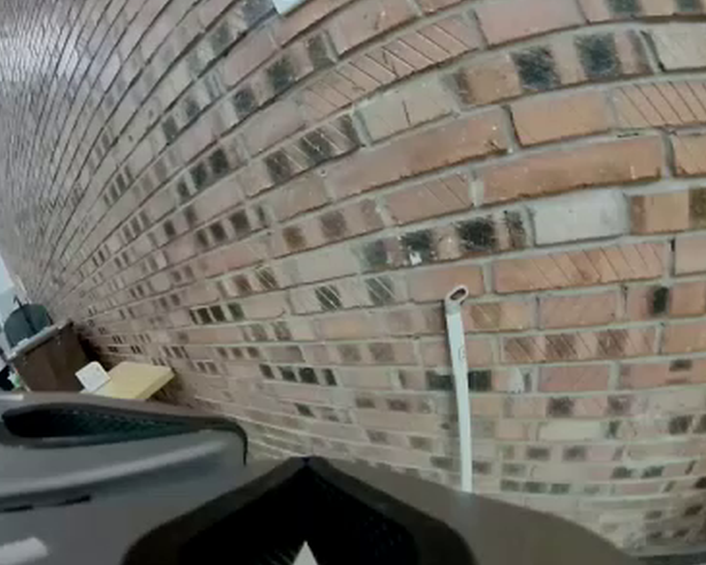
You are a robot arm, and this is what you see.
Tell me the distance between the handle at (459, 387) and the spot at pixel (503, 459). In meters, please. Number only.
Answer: 0.212
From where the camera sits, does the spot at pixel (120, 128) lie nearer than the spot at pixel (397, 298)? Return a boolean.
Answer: False
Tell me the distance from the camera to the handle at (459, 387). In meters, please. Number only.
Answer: 0.476
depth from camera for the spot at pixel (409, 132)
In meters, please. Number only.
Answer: 0.362
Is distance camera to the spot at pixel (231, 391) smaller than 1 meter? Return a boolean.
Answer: True
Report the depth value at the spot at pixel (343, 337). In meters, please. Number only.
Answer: 0.542
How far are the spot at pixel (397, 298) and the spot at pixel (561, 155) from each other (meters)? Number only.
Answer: 0.297
